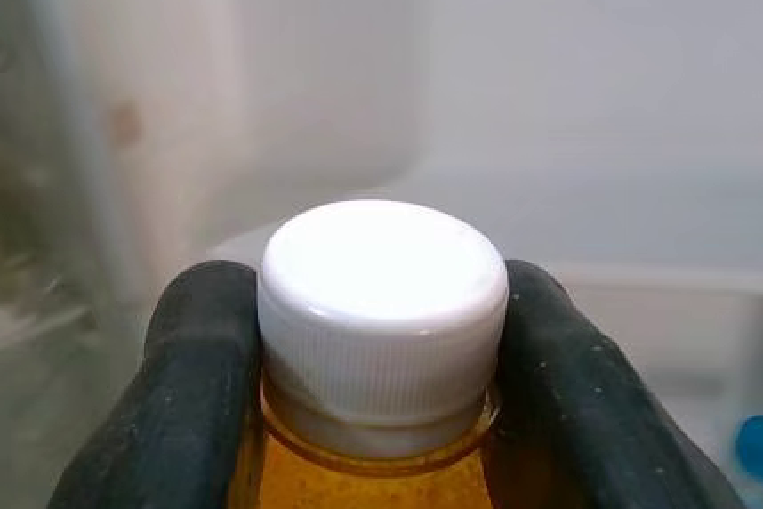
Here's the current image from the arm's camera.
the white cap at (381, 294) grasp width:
25 mm.
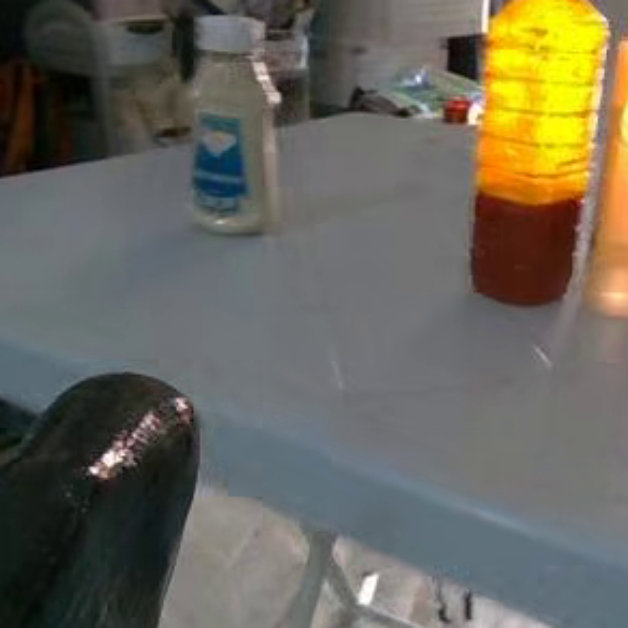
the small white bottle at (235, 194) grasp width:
54 mm.
